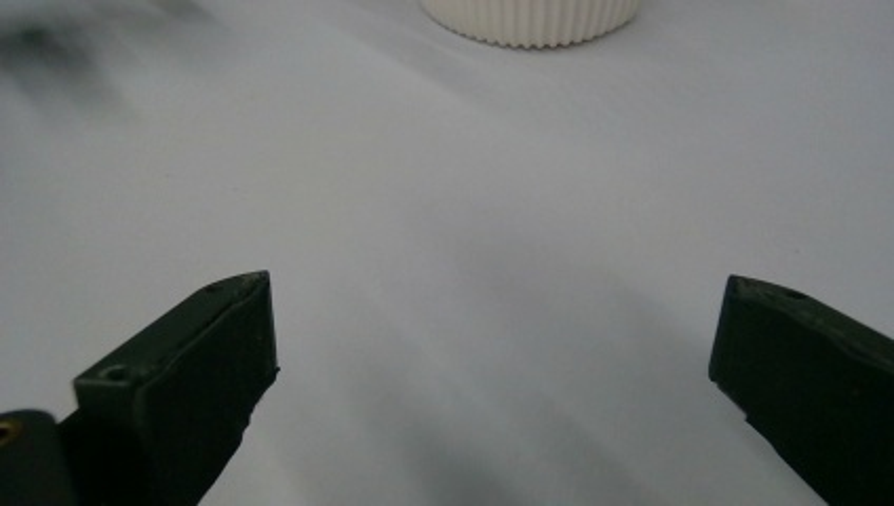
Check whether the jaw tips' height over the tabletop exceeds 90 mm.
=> No
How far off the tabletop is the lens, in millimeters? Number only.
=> 134
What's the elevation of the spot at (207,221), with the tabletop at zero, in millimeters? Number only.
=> 0
